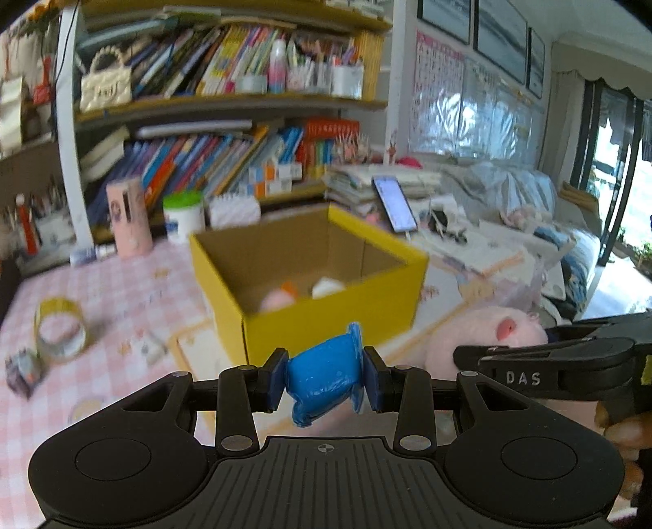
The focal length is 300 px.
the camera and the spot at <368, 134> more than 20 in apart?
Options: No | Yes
Yes

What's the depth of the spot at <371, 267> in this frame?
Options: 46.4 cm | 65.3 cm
46.4 cm

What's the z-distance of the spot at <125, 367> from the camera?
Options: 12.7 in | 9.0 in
12.7 in

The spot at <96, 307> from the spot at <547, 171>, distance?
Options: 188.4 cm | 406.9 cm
406.9 cm

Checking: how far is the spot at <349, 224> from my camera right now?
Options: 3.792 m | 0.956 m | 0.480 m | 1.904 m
0.480 m

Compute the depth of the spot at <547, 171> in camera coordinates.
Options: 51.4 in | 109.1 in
109.1 in

